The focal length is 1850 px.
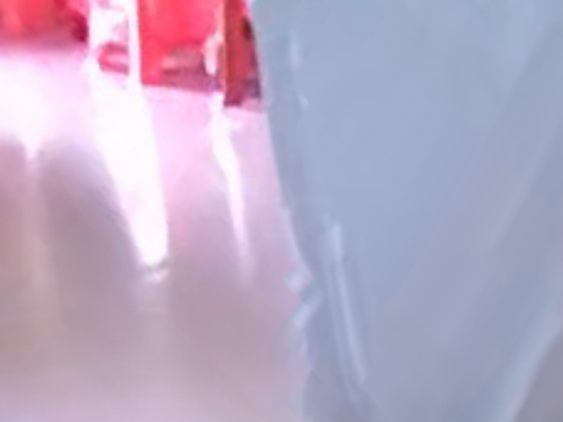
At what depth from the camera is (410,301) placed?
72.19 inches

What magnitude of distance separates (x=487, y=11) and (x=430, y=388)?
0.38m

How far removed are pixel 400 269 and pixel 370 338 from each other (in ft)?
0.25

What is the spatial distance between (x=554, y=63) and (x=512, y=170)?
11.2cm

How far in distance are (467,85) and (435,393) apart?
1.006 feet

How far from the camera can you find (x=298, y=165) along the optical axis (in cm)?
200.1

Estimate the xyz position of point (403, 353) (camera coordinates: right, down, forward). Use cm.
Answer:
(12.1, 14.2, 184.1)

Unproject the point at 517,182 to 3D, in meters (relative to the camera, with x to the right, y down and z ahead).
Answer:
(0.232, -0.028, 1.816)

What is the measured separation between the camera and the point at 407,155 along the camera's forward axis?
1.85m

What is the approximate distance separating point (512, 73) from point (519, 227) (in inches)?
6.00

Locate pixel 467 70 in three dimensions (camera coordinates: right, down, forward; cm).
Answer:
(18.3, -13.8, 181.5)

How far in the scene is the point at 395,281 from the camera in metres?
1.87

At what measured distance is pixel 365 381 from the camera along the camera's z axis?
72.75 inches

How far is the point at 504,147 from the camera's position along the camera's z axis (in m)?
1.80

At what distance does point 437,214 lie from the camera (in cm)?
183.6

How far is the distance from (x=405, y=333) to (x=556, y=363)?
152 mm

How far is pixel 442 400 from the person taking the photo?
6.037 feet

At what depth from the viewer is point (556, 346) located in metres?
1.83
